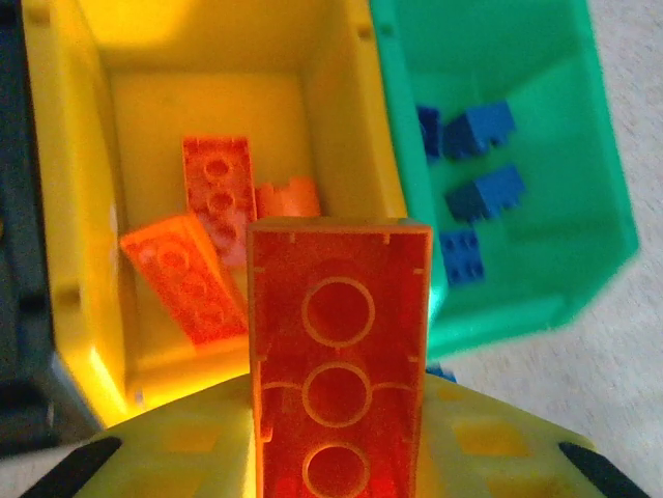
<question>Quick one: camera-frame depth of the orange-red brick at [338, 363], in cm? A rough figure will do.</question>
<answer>8</answer>
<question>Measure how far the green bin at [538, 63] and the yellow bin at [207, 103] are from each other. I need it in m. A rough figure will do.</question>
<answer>0.18</answer>
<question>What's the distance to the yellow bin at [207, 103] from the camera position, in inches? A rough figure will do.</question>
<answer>8</answer>
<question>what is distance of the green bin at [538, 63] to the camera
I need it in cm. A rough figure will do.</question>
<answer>22</answer>
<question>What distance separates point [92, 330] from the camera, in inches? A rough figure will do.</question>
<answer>5</answer>
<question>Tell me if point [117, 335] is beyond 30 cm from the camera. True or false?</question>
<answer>False.</answer>
